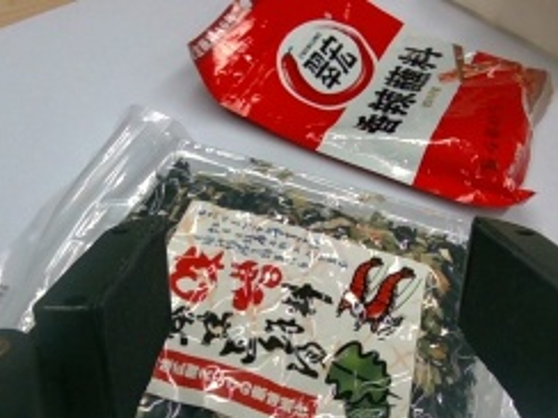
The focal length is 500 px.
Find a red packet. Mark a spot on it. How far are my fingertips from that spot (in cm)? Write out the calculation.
Where the fingertips would meet: pixel (307, 252), depth ~ 10.8 cm
Red packet: pixel (415, 108), depth ~ 30.5 cm
Forward = object depth - fingertip depth = 30.5 - 10.8 = 19.7 cm
Right of the fingertips ~ 7.5 cm
Down from the fingertips ~ -9.8 cm
Distance = sqrt(forward**2 + right**2 + down**2) = sqrt(19.7**2 + 7.5**2 + (-9.8)**2) = 23.2 cm
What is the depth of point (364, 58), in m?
0.34
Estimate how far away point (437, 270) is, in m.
0.24
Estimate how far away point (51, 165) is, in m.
0.27
